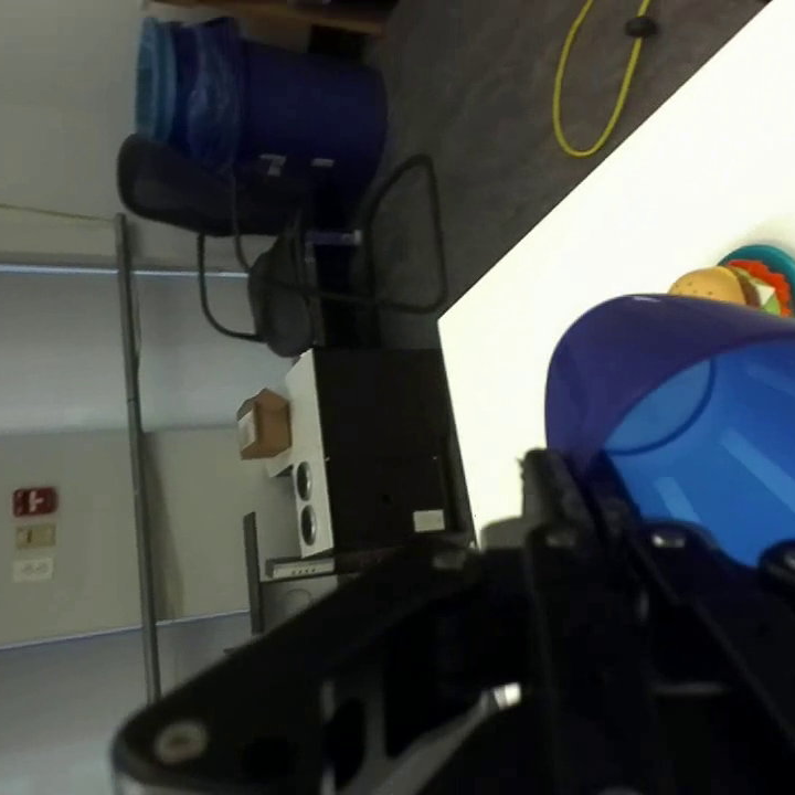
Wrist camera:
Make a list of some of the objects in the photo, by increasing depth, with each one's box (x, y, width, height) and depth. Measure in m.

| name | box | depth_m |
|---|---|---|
| blue trash bin | [136, 18, 252, 185] | 2.485 |
| cardboard box | [236, 389, 56, 70] | 2.551 |
| red fire alarm | [12, 487, 47, 30] | 2.572 |
| black chair | [117, 136, 331, 221] | 2.739 |

